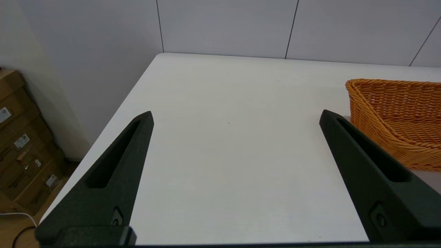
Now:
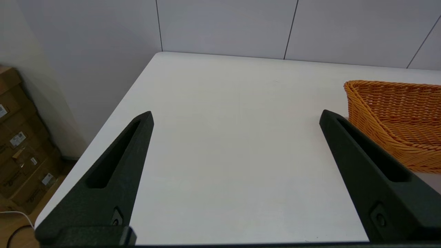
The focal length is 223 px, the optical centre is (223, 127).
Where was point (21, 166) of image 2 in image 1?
[25, 168]
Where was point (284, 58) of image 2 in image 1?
[285, 57]
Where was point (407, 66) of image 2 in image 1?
[410, 64]
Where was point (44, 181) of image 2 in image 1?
[48, 182]
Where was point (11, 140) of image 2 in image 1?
[15, 142]
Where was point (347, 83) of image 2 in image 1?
[349, 82]
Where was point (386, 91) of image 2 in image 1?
[388, 90]
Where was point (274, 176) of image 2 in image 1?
[275, 175]
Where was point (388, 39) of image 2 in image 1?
[390, 37]
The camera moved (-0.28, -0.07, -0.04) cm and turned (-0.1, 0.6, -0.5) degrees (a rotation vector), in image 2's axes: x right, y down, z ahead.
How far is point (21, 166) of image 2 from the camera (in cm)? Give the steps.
Match in image 1: (25, 168)
Lens distortion: small
With the camera's turn undone = (25, 168) rotated by (0.1, -0.6, 0.5) degrees = (20, 166)
Disparity in x = 20 - 21 = -1 px, too small to triangulate
Estimated depth ≈ 92.9 cm
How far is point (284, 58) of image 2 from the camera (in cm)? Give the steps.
Match in image 1: (285, 57)
Lens distortion: small
With the camera's turn undone = (285, 57) rotated by (0.1, -0.6, 0.5) degrees = (283, 57)
Disparity in x = 283 - 284 = -1 px, too small to triangulate
Estimated depth ≈ 69.7 cm
